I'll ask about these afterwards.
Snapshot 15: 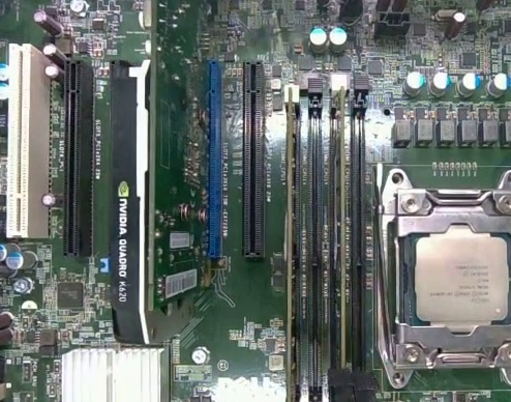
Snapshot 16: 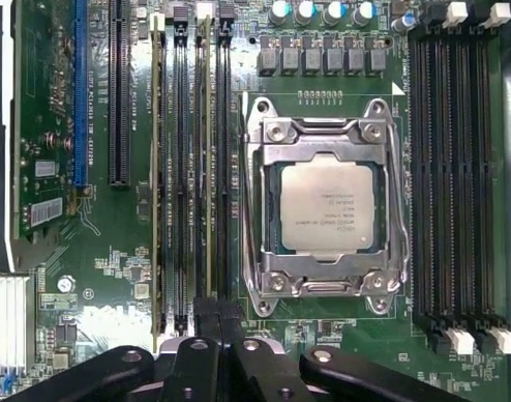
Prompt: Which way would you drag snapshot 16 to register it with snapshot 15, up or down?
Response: down

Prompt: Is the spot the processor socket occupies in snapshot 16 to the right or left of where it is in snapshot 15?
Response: left

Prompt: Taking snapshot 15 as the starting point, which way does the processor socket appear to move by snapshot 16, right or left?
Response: left

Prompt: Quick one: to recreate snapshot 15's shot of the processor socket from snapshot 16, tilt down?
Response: no

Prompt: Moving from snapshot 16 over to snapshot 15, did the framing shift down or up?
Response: up

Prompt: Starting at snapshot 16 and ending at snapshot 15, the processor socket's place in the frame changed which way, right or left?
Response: right

